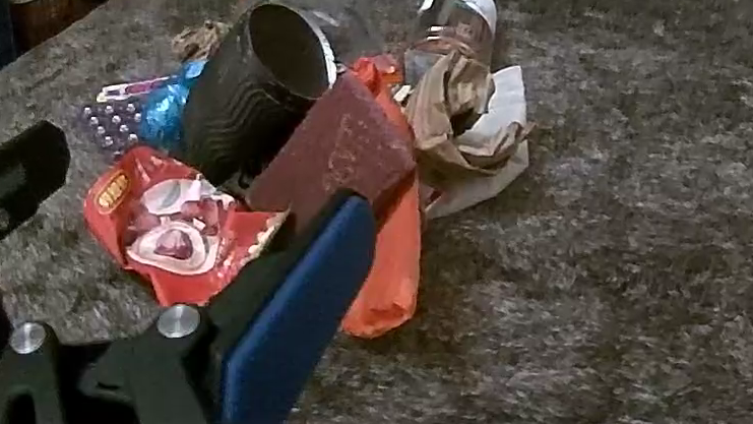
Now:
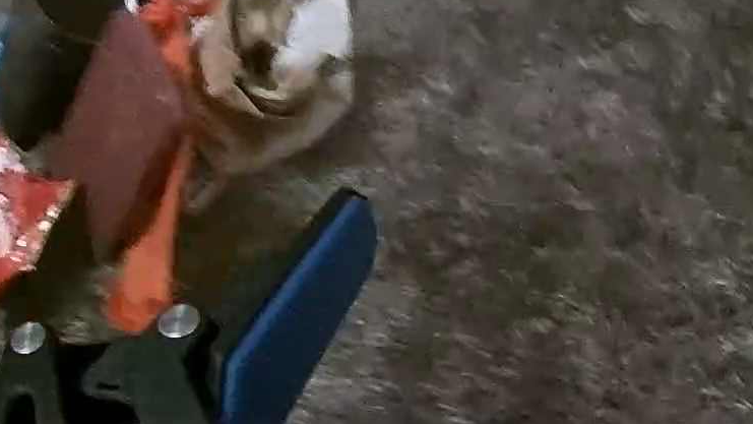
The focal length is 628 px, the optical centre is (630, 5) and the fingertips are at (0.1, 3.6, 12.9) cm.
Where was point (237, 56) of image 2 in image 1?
[448, 118]
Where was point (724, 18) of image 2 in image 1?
out of view
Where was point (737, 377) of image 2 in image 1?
out of view
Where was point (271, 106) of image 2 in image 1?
[478, 160]
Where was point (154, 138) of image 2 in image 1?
[383, 181]
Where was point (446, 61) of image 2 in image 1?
[596, 134]
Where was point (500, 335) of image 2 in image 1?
[673, 336]
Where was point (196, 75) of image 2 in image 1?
[408, 131]
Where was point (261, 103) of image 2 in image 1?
[470, 158]
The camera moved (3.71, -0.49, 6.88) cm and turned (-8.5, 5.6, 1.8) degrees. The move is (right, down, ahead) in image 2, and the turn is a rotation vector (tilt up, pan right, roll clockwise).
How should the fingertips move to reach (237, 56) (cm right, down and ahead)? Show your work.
In image 1: (448, 118)
Lens distortion: too large to triangulate
Estimated depth ≈ 19.5 cm
Right of the camera ≈ -14.3 cm
Down from the camera ≈ 1.8 cm
Offset = (right, down, depth) - fingertips = (-14.3, 1.8, 19.5) - (0.1, 3.6, 12.9) = (-14.4, -1.8, 6.6) cm
Between the fingers? no
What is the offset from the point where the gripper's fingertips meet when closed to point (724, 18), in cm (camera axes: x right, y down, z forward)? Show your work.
In image 1: out of view, so can't triangulate
Estimated depth ≈ 35.2 cm
Right of the camera = (x - centre x) * depth / focal length = (724 - 630) * 35.2 / 628 = 5.3 cm
Down from the camera = (y - centre y) * depth / focal length = (18 - 5) * 35.2 / 628 = 0.7 cm
Offset = (right, down, depth) - fingertips = (5.3, 0.7, 35.2) - (0.1, 3.6, 12.9) = (5.2, -2.9, 22.3) cm
Between the fingers? no
